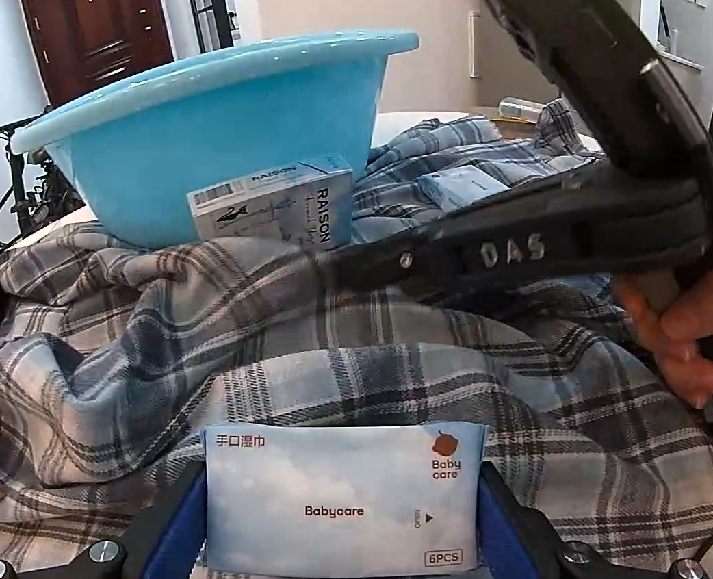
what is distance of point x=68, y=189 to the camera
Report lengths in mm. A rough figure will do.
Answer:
1431 mm
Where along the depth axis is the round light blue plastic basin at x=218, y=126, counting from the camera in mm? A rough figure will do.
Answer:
195 mm
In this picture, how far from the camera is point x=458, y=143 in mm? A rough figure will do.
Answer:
366 mm
